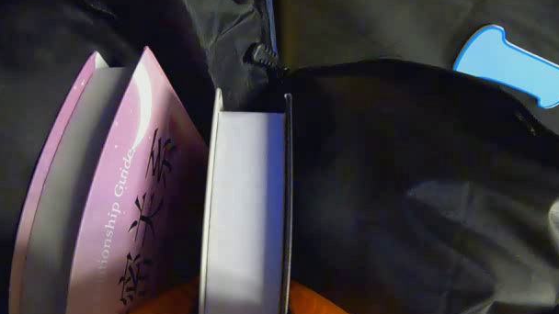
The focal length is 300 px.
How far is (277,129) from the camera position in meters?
0.11

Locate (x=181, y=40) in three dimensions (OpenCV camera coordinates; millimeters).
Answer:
(-43, -60, 118)

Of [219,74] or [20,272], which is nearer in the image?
[20,272]

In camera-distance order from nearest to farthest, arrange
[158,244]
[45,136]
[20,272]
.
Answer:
[20,272]
[45,136]
[158,244]

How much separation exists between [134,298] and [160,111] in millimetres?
93

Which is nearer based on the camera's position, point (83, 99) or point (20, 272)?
point (20, 272)

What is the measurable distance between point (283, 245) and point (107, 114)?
0.268ft

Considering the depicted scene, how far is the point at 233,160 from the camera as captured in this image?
4.16 inches

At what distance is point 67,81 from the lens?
0.309 feet

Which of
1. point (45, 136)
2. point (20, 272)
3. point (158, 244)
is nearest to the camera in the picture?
point (20, 272)

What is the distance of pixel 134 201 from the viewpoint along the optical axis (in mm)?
101

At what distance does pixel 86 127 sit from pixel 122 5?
6.3cm

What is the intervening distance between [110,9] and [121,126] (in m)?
0.07

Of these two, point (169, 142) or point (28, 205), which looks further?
point (169, 142)

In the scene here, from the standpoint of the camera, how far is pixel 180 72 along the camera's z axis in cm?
13.8

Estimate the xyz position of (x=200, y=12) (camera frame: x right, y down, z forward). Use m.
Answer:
(-0.033, -0.071, 0.110)

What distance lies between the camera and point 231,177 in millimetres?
103

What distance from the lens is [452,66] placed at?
47.9cm

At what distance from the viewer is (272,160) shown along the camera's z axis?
4.21 inches

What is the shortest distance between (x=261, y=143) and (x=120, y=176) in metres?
0.05

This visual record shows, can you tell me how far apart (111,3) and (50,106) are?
58 mm

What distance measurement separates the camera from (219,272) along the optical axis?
0.09m

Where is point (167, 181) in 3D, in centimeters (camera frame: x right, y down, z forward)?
(-5.2, 1.3, 13.1)
